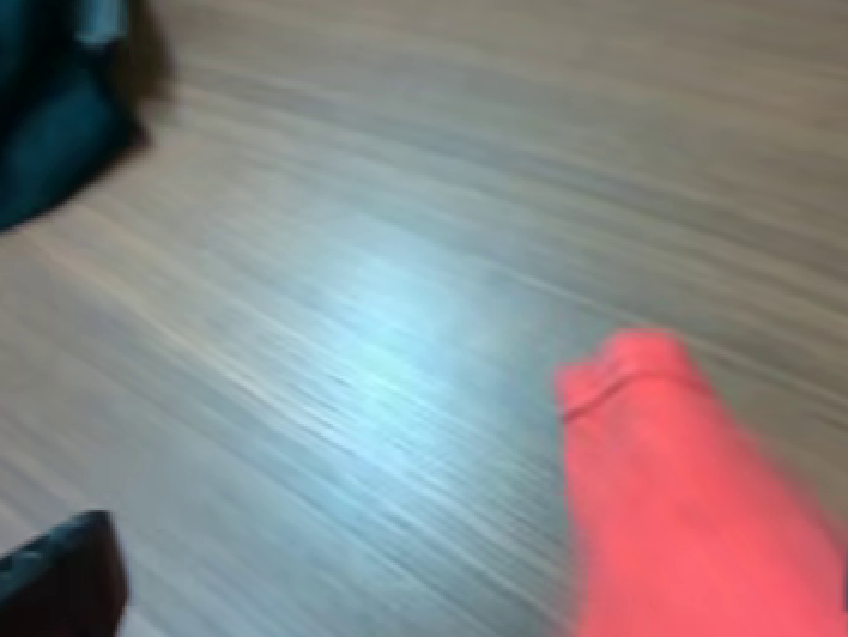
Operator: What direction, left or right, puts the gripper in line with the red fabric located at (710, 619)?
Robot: Right!
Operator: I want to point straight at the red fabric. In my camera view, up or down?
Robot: It has to go down to point at the red fabric.
